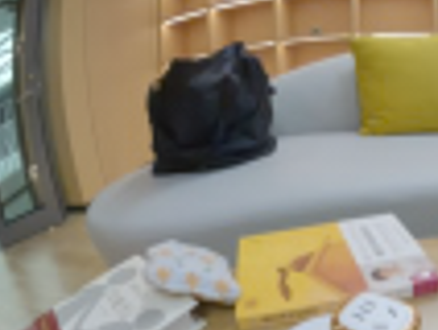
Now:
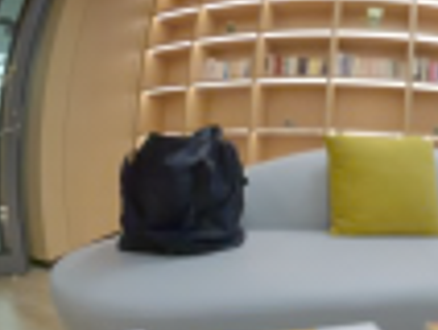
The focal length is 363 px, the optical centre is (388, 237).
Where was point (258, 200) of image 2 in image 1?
[287, 107]
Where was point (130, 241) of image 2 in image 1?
[163, 164]
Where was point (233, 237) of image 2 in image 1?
[264, 145]
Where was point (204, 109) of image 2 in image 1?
[228, 28]
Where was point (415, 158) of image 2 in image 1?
out of view
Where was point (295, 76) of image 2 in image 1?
out of view
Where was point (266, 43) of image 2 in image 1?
out of view
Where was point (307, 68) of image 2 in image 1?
out of view
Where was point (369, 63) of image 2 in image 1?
out of view
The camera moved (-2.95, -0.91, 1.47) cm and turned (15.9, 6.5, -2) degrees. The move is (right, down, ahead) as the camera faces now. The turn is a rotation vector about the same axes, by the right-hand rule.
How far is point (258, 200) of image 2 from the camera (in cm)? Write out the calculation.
In image 1: (287, 107)
Lens distortion: too large to triangulate
Depth ≈ 120.0 cm
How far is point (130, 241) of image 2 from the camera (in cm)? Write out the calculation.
In image 1: (163, 164)
Lens distortion: too large to triangulate
Depth ≈ 77.7 cm
